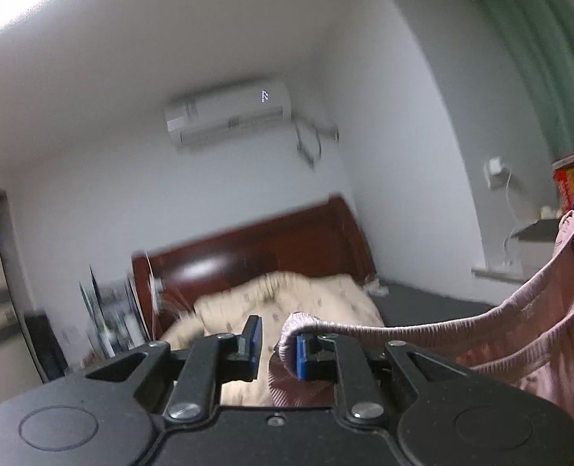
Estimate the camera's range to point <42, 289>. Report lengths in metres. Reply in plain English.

I'd say 1.73 meters.

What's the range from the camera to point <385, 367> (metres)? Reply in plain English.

Approximately 0.09 meters.

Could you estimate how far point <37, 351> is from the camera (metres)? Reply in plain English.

That's 1.54 meters.

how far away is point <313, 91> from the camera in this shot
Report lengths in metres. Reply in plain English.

Looks like 2.05 meters.

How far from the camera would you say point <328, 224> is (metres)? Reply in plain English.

About 1.99 meters from the camera.

